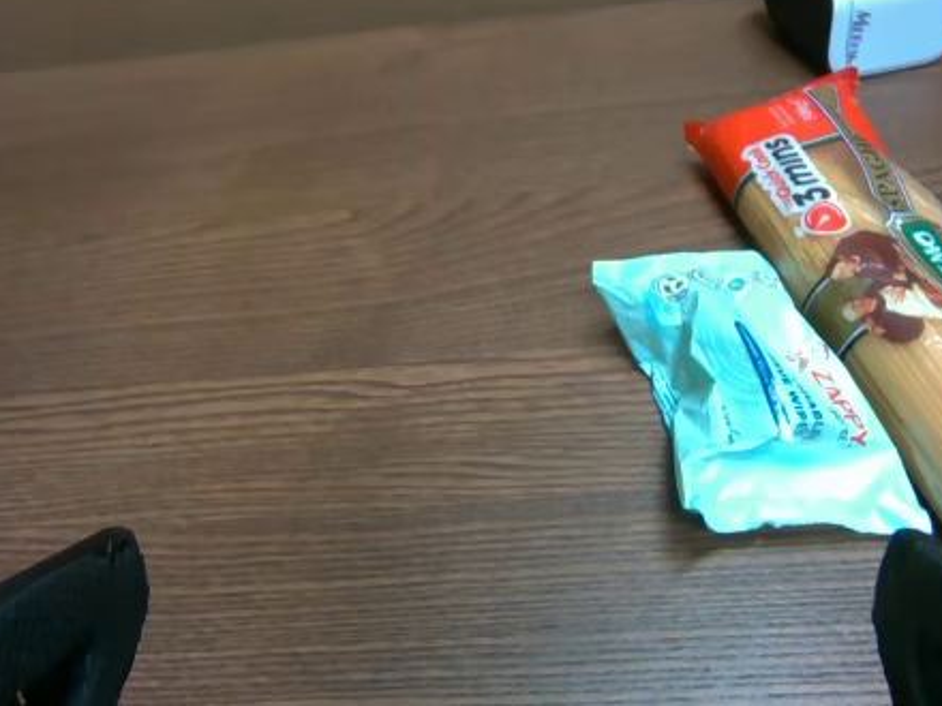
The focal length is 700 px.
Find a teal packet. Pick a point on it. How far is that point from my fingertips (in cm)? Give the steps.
Where the fingertips would meet: at (490, 569), depth ≈ 9.5 cm
Teal packet: at (786, 456), depth ≈ 23.4 cm
Ahead = object depth - fingertip depth = 23.4 - 9.5 = 13.9 cm
Right of the fingertips ≈ 9.9 cm
Down from the fingertips ≈ 1.1 cm
Distance = √(ahead² + right² + down²) = √(13.9² + 9.9² + 1.1²) = 17.1 cm
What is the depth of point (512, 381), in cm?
29.8
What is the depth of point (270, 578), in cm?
24.6
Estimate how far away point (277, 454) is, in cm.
28.4
